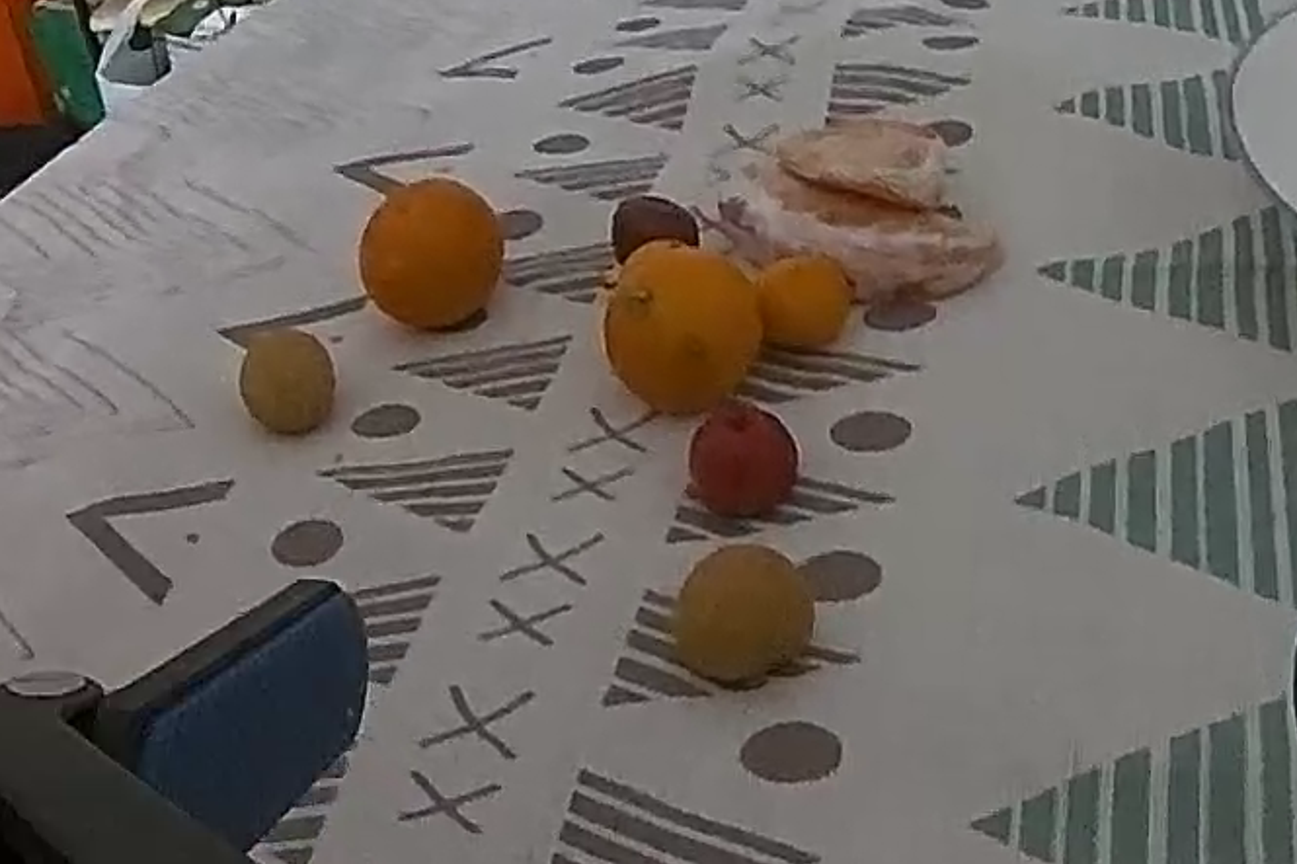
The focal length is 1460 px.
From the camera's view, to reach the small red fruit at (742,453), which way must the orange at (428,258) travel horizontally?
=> right
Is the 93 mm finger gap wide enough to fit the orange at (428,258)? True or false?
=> true
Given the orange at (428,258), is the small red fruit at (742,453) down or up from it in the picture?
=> down
